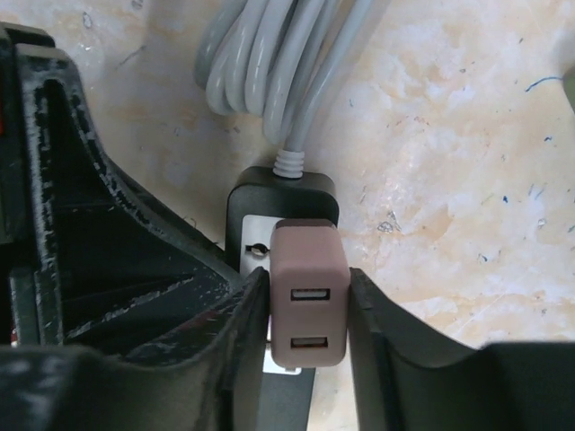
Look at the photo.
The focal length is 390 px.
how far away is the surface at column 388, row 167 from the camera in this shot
~7.5 inches
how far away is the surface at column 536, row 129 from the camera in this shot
~7.1 inches
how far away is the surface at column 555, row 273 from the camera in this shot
~8.1 inches
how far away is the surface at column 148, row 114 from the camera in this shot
~7.4 inches
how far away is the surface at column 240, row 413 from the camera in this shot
~3.5 inches
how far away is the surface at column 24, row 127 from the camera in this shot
~3.5 inches
